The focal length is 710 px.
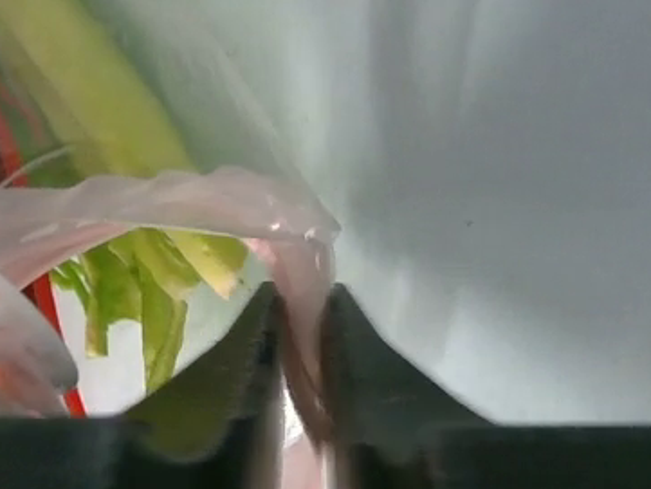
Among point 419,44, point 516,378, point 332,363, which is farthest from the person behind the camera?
point 516,378

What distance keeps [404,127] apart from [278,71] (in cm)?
3.6

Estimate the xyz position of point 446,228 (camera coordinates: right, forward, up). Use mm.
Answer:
(26, 155, 4)

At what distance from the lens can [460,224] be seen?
0.152 meters

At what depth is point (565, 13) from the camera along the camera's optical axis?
0.386 feet

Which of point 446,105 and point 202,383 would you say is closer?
point 202,383

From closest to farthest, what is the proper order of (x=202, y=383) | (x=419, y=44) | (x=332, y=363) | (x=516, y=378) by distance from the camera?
(x=202, y=383)
(x=332, y=363)
(x=419, y=44)
(x=516, y=378)

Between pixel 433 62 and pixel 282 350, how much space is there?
63mm

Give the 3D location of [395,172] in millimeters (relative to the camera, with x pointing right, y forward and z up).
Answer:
(15, 157, 16)

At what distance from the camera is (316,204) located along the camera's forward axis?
167 mm

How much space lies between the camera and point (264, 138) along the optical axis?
0.548 feet

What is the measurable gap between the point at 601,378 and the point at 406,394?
2.90 inches

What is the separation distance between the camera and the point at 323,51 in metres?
0.154

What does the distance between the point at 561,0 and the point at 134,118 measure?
93 mm

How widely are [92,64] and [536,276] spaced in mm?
108

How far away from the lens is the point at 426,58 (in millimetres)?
139

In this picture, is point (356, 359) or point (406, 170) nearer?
point (356, 359)

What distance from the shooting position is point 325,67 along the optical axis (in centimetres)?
15.6

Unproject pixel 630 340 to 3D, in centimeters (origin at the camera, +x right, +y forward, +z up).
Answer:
(5.8, 13.8, -1.8)

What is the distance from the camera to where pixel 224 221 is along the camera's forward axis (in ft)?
0.473

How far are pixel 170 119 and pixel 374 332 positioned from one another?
7.6 centimetres

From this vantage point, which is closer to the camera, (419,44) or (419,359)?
(419,44)

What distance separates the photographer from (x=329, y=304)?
134 mm
